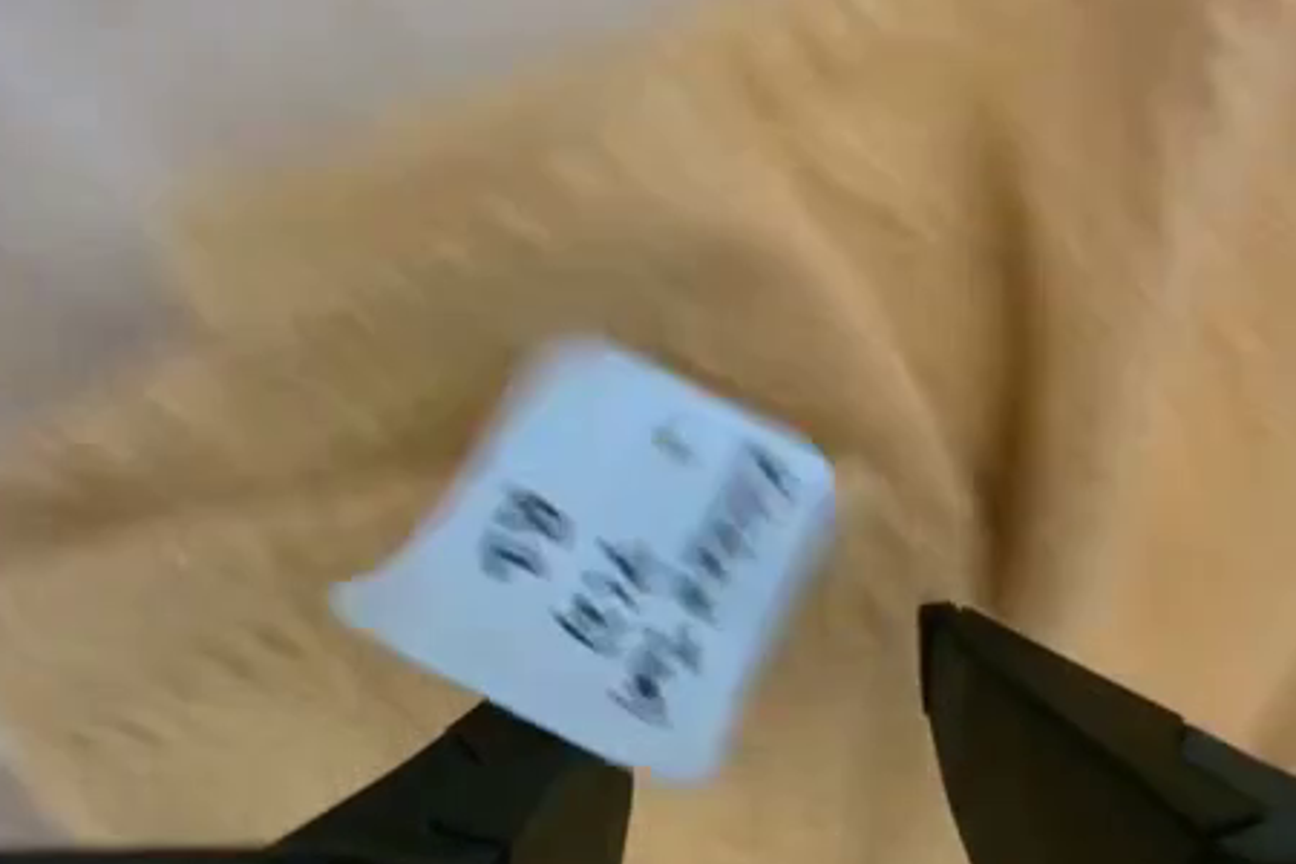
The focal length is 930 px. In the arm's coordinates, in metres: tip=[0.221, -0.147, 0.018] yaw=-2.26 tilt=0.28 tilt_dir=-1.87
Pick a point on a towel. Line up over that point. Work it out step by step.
Towel: pixel (1141, 252)
Where the gripper would land: (750, 620)
Error right in the picture ≈ 0.052 m
Error up in the picture ≈ 0.047 m
Picture right, in the arm's axes = (cos(yaw), sin(yaw)) = (cos(-2.26), sin(-2.26)) = (-0.636, -0.772)
Picture up, in the arm's axes = (-sin(yaw), cos(yaw)) = (0.772, -0.636)
Move = error right × picture right + error up × picture up = 0.052 × (-0.636, -0.772) + 0.047 × (0.772, -0.636) = (0.003, -0.070) m
New position = tip + move = (0.221, -0.147) + (0.003, -0.070) = (0.224, -0.217) m
Distance to move = √(0.003² + (-0.070)²) = 0.070 m
Lined up before the move (within 0.02 m)? 0.070 ≥ 0.02, so no
